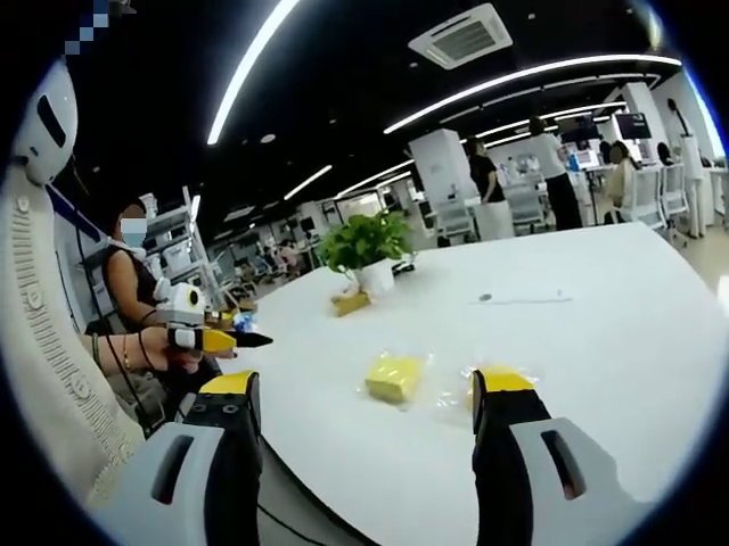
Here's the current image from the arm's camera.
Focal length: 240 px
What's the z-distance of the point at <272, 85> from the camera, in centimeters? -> 183.4 centimeters
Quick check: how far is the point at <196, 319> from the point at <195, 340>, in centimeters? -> 7.6 centimeters
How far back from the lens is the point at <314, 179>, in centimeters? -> 534.9 centimeters
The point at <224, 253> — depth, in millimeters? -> 5134 millimeters
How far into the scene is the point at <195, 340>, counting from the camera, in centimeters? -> 24.5 centimeters
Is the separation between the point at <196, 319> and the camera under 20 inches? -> yes
